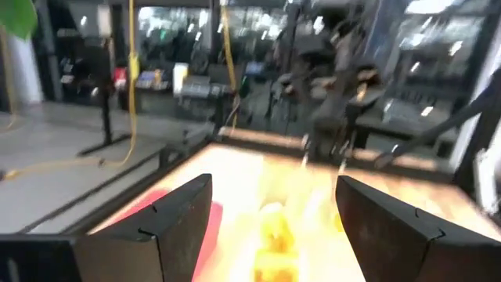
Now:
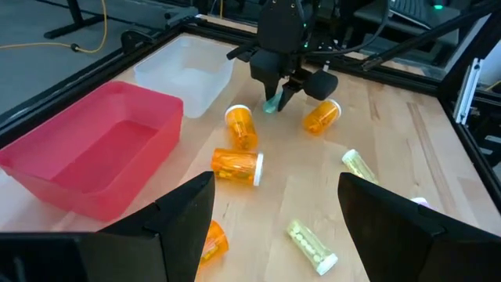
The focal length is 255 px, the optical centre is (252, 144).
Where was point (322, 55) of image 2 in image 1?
[336, 155]
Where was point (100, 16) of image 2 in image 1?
[128, 134]
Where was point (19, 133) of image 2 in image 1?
hidden
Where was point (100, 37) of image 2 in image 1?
[126, 152]
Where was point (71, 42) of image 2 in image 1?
[100, 158]
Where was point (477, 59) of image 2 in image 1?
[481, 151]
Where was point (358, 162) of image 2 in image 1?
hidden
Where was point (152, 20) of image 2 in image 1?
[171, 136]
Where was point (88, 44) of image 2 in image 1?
[115, 158]
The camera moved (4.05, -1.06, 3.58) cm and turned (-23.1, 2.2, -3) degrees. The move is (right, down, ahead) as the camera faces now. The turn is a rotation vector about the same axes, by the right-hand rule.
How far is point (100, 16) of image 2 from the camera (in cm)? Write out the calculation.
In image 1: (128, 134)
Lens distortion: small
Without the rotation = (128, 134) rotated by (23.1, -2.2, 3) degrees = (104, 14)
Disparity in x = 104 − 100 = 4 px, too small to triangulate
Depth ≈ 324.1 cm
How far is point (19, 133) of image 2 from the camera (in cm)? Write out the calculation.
In image 1: hidden, so can't triangulate
Depth ≈ 36.3 cm
